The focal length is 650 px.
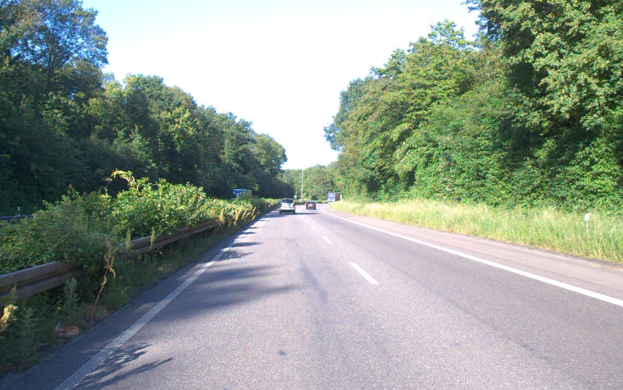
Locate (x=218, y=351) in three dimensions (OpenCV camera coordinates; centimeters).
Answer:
(-95, 152, 666)

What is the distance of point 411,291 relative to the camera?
11142 mm

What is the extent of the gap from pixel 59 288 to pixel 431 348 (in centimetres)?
476

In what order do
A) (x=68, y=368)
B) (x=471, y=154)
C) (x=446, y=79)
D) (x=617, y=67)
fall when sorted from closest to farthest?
(x=68, y=368)
(x=617, y=67)
(x=471, y=154)
(x=446, y=79)

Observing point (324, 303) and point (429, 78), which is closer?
point (324, 303)

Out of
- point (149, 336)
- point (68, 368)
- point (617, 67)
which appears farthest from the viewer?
point (617, 67)

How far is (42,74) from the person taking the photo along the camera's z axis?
7928 centimetres

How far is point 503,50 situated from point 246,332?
2207 centimetres

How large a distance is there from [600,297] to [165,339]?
7.17 m

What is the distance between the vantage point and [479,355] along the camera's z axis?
6673mm

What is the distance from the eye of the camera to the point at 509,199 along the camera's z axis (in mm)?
35645

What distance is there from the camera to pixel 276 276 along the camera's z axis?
13.3 metres

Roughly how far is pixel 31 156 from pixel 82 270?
4422 cm

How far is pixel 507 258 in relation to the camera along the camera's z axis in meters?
17.9

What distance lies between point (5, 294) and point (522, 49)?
78.3 feet

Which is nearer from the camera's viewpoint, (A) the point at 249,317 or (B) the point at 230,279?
(A) the point at 249,317

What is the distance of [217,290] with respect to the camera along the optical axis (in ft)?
36.4

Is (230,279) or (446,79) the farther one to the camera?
(446,79)

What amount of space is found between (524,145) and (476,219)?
5428mm

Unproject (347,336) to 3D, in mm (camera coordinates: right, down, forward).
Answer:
(411, 1531, 7427)

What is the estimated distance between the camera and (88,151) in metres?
68.2

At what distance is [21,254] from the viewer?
26.0ft

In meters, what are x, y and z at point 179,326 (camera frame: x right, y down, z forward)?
(-1.62, 1.54, 8.02)
